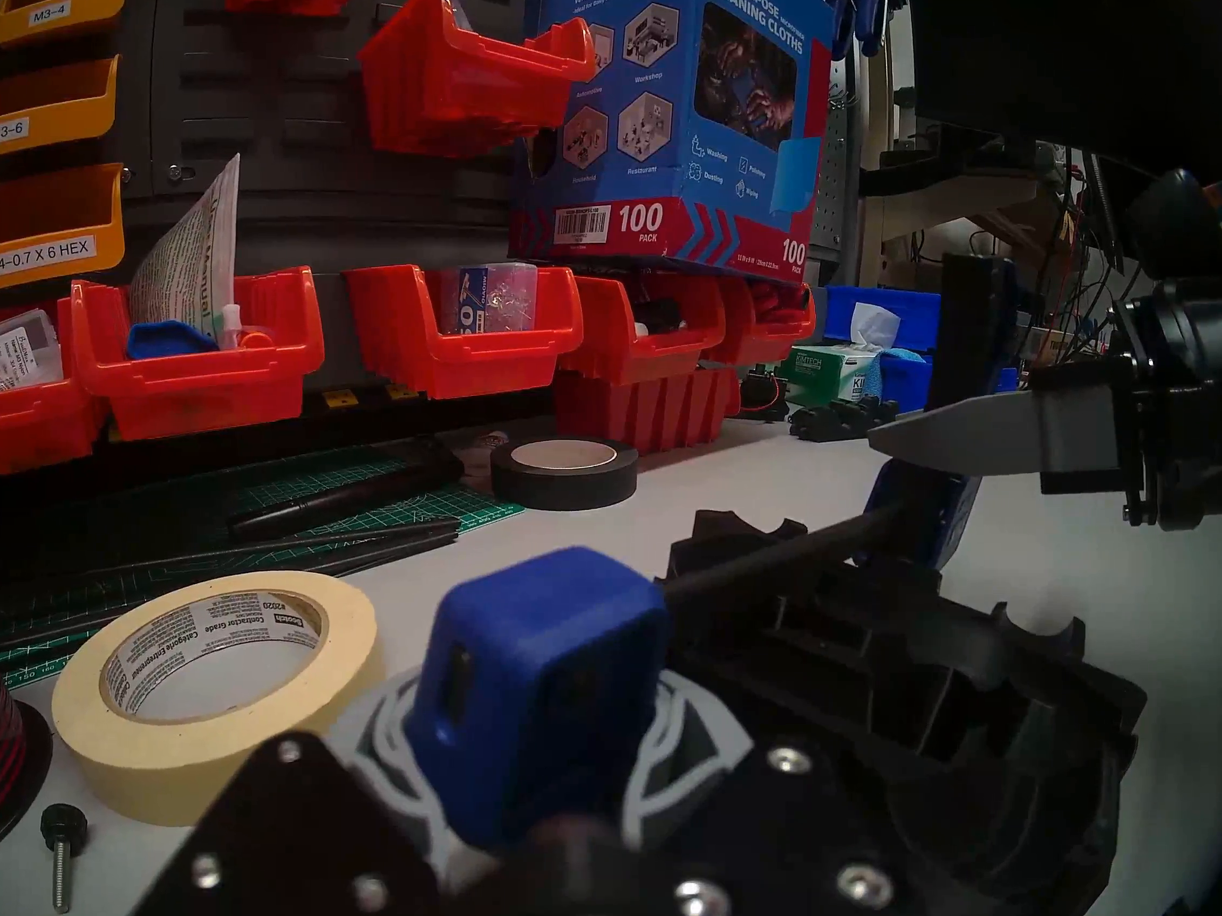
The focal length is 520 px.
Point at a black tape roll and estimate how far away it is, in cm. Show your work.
Position in the image: (551, 472)
Edge pixels: (492, 474), (636, 474)
Apparent span = 636 - 492 = 144 px
True span ≈ 10.1 cm
Distance from the camera = focal length * true span / apparent span = 520 * 10.1 / 144 = 36.5 cm
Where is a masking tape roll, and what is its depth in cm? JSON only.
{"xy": [157, 751], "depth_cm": 12.8}
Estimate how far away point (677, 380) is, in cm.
45.6
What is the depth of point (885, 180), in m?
0.74
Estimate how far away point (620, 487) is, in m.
0.36
